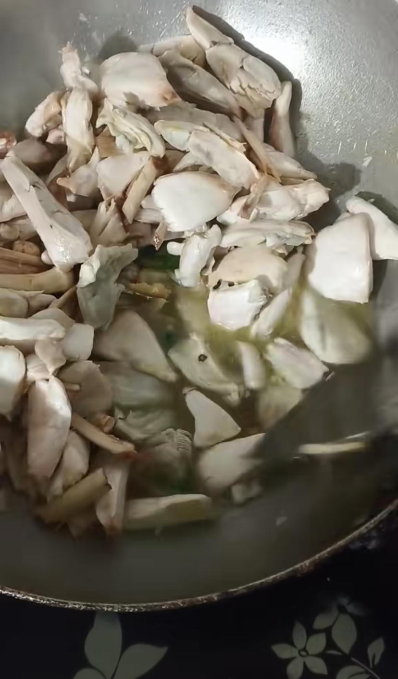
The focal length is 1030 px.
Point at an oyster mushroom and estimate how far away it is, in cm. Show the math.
Location: (46, 427)
Endpoints: (42, 485), (52, 377)
Size in the image = sqrt((52 - 42)^2 + (485 - 377)^2) = 108 px
Actual size: about 5.6 cm
Depth = focal length * actual size / size in the image = 1030 * 5.6 / 108 = 53.4 cm
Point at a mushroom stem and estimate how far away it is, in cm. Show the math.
Location: (75, 498)
Endpoints: (43, 519), (106, 478)
Size in the image = sqrt((106 - 43)^2 + (519 - 478)^2) = 75 px
Actual size: about 3.8 cm
Depth = focal length * actual size / size in the image = 1030 * 3.8 / 75 = 52.2 cm
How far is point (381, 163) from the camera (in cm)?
57.7
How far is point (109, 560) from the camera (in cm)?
51.4
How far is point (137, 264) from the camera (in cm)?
60.5
